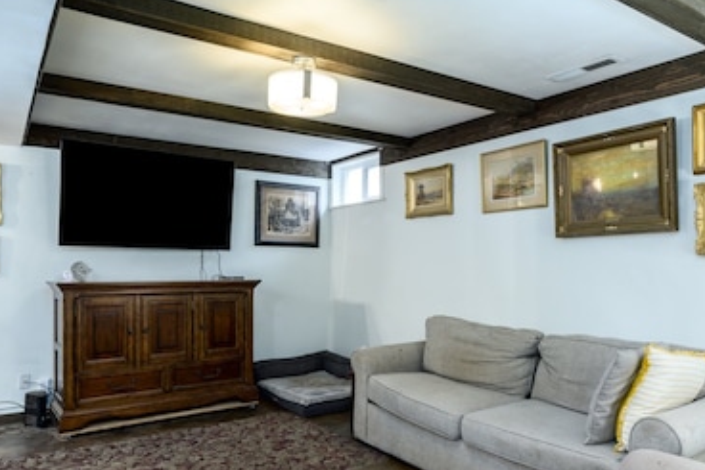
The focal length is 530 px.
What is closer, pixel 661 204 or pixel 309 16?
pixel 309 16

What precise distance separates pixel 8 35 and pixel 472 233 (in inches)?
126

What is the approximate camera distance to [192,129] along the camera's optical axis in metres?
4.39

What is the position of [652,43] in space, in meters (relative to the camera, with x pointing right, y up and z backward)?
(1.51, 0.96, -2.84)

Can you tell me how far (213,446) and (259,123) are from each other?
7.55 ft

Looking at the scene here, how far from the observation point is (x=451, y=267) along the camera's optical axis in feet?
14.2

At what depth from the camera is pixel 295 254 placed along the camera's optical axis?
18.0ft

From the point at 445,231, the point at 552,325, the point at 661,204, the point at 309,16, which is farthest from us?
the point at 445,231

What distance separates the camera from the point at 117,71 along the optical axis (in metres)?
3.09

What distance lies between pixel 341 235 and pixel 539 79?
2.71 metres

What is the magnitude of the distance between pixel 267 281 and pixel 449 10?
3439 mm

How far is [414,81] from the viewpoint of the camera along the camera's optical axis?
311cm

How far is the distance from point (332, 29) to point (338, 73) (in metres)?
0.43

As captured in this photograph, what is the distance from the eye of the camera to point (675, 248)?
10.0 feet

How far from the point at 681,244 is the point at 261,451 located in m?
2.79

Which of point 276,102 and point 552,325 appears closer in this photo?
point 276,102

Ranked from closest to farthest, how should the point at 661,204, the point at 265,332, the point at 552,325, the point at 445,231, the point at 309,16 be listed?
1. the point at 309,16
2. the point at 661,204
3. the point at 552,325
4. the point at 445,231
5. the point at 265,332

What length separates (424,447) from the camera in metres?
3.09

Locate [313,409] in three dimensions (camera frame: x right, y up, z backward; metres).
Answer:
(-0.33, -1.42, -4.25)

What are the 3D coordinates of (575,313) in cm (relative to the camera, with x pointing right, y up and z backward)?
(143, -52, -350)

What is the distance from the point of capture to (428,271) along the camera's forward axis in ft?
14.9

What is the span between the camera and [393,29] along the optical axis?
2593 millimetres

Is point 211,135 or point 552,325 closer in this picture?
point 552,325
